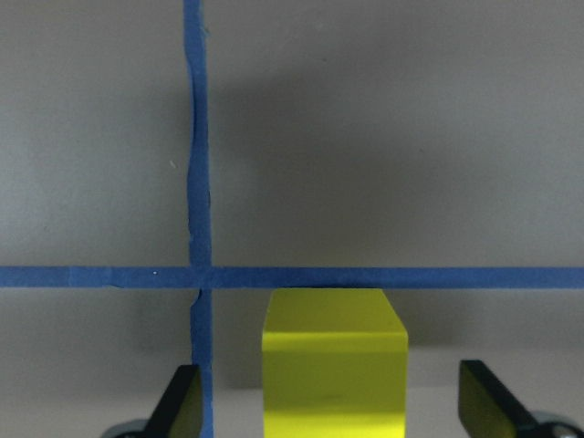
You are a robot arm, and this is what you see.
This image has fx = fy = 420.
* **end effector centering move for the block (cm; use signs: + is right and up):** (0.1, 1.9)
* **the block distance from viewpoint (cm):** 14.1
